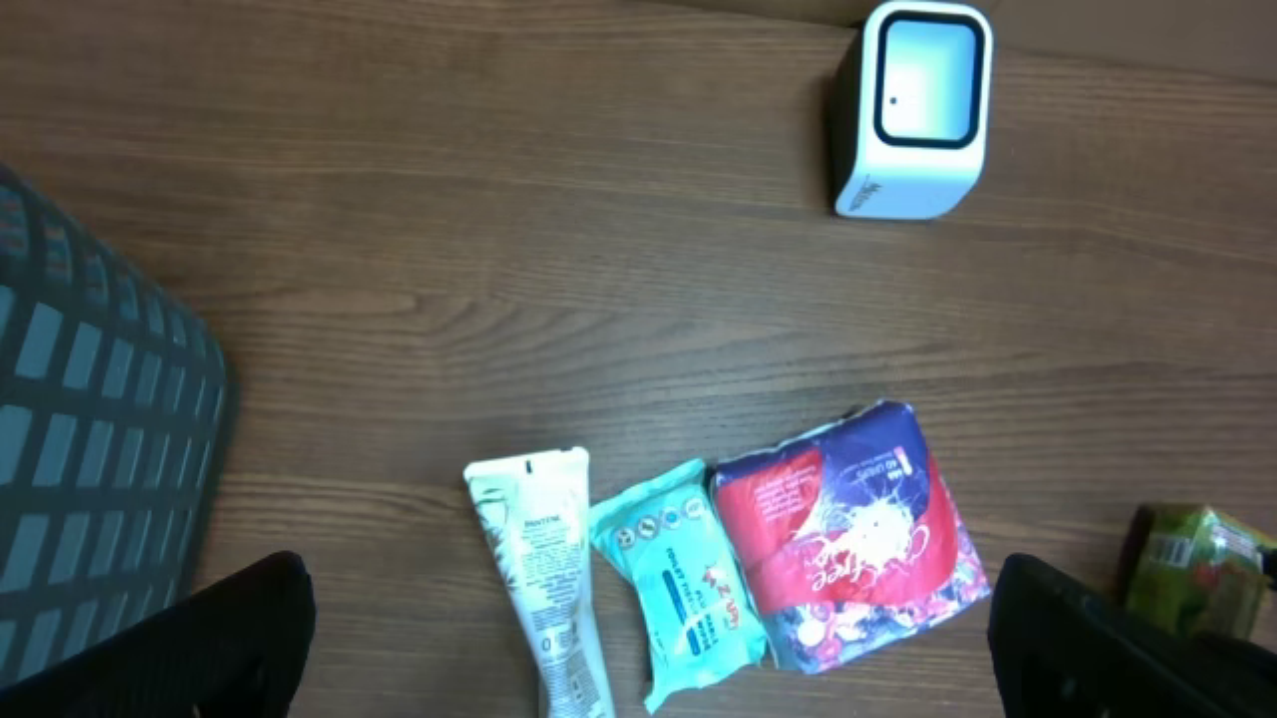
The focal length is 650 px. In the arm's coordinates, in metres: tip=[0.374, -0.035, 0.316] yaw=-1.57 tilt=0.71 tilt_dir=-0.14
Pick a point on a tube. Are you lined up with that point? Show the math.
Tube: at (529, 489)
Spot straight below the gripper: (576, 536)
Offset right in the image ~ -0.029 m
Offset up in the image ~ 0.026 m
Image right, in the arm's axes = (cos(yaw), sin(yaw)) = (cos(-1.57), sin(-1.57)) = (0.001, -1.000)
Image up, in the arm's axes = (-sin(yaw), cos(yaw)) = (1.000, 0.001)
Move = offset right * image right + offset up * image up = -0.029 * (0.001, -1.000) + 0.026 * (1.000, 0.001) = (0.026, 0.029) m
Target = tip + move = (0.374, -0.035) + (0.026, 0.029) = (0.400, -0.006) m
Distance to move = sqrt(0.026**2 + 0.029**2) = 0.039 m
Lined up (within 0.02 m)? 0.039 >= 0.02, so no
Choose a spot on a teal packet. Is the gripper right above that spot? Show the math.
Teal packet: at (659, 535)
Spot straight below the gripper: (576, 536)
Offset right in the image ~ 0.049 m
Offset up in the image ~ 0.001 m
Image right, in the arm's axes = (cos(yaw), sin(yaw)) = (cos(-1.57), sin(-1.57)) = (0.001, -1.000)
Image up, in the arm's axes = (-sin(yaw), cos(yaw)) = (1.000, 0.001)
Move = offset right * image right + offset up * image up = 0.049 * (0.001, -1.000) + 0.001 * (1.000, 0.001) = (0.001, -0.049) m
Target = tip + move = (0.374, -0.035) + (0.001, -0.049) = (0.375, -0.084) m
Distance to move = sqrt(0.001**2 + (-0.049)**2) = 0.049 m
Lined up (within 0.02 m)? 0.049 >= 0.02, so no
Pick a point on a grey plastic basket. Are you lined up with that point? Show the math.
Grey plastic basket: at (116, 389)
Spot straight below the gripper: (576, 536)
Offset right in the image ~ -0.196 m
Offset up in the image ~ 0.059 m
Image right, in the arm's axes = (cos(yaw), sin(yaw)) = (cos(-1.57), sin(-1.57)) = (0.001, -1.000)
Image up, in the arm's axes = (-sin(yaw), cos(yaw)) = (1.000, 0.001)
Move = offset right * image right + offset up * image up = -0.196 * (0.001, -1.000) + 0.059 * (1.000, 0.001) = (0.059, 0.196) m
Target = tip + move = (0.374, -0.035) + (0.059, 0.196) = (0.433, 0.161) m
Distance to move = sqrt(0.059**2 + 0.196**2) = 0.205 m
Lined up (within 0.02 m)? 0.205 >= 0.02, so no
